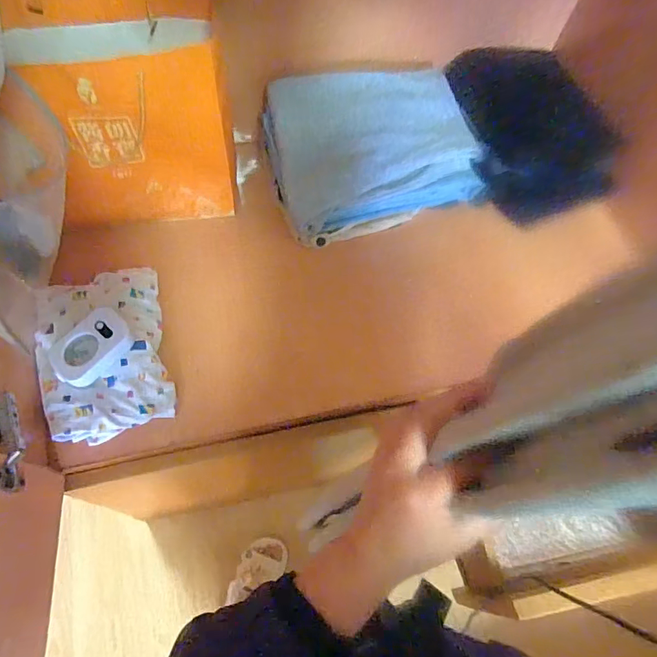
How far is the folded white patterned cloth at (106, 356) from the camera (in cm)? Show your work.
Opposite edges: (95, 276), (121, 434)
Actual size ≈ 23.3 cm
Size in pixels = √((121 - 95)² + (434 - 276)²) = 160 px
Focal length ≈ 460 px
Depth = focal length · actual size / size in pixels = 460 · 23.3 / 160 = 67.0 cm
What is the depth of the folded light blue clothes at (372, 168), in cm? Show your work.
Opposite edges: (263, 149), (480, 149)
Actual size ≈ 36.0 cm
Size in pixels = 480 - 263 = 217 px
Depth = focal length · actual size / size in pixels = 460 · 36.0 / 217 = 76.3 cm
